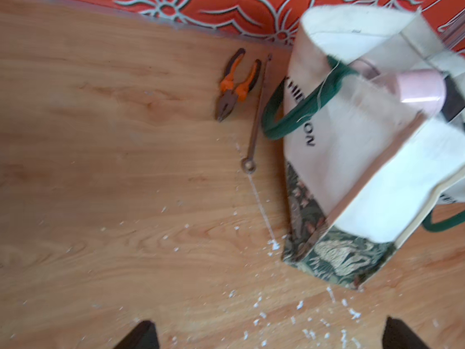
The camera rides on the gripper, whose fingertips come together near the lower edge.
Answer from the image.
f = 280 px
[request] With 500 millimetres more along my pointing direction, would I still be short of the dark green strap at 275,129? Reply YES or NO.
[reply] NO
[request] sideways move needed to align with the dark green strap at 275,129? Tell me briefly.
[reply] Probably 10 millimetres right.
